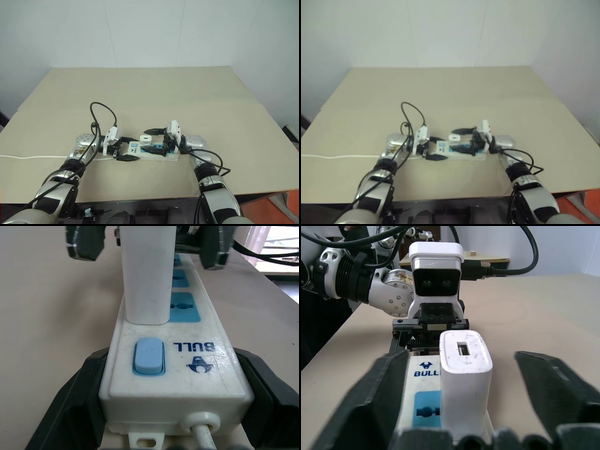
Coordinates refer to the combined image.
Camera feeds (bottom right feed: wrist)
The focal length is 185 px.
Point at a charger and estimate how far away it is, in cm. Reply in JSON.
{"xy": [465, 366], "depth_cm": 9.1}
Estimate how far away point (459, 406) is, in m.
0.094
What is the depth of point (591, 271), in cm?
67.3
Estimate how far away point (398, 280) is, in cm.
24.1
